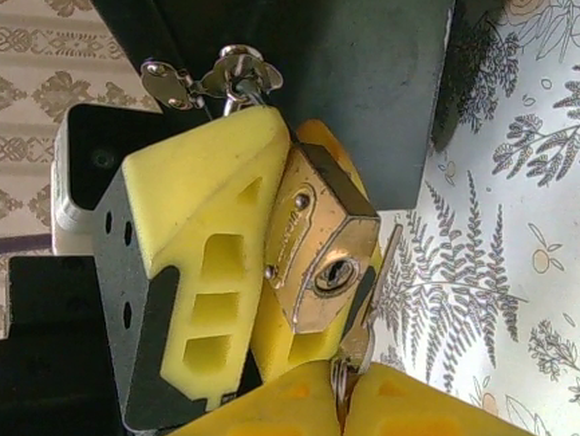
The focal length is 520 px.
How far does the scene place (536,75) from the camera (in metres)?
0.167

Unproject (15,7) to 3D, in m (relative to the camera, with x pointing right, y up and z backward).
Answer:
(-0.355, 0.273, -0.691)

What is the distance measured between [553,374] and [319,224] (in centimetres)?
11.2

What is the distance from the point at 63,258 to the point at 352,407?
0.369 feet

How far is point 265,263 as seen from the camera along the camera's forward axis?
0.111 metres

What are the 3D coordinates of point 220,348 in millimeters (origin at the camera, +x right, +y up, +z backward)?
(-15, -29, -120)

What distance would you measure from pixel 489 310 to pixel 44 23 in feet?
2.298

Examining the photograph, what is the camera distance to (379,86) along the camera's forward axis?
0.506 feet

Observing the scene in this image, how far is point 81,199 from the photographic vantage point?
0.176 meters

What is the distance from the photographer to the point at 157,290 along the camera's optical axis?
0.345ft

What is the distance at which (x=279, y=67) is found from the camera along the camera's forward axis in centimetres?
14.4

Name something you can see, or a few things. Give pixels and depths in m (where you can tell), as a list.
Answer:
- metal hasp (208, 79): 0.144 m
- key (358, 341)

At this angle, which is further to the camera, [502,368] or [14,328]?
[502,368]

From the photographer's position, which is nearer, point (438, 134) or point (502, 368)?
point (502, 368)

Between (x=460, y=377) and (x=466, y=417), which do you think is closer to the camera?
(x=466, y=417)

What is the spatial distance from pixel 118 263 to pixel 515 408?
0.474ft

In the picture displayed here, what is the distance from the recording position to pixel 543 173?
0.165 metres

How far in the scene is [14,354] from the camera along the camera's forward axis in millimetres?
138
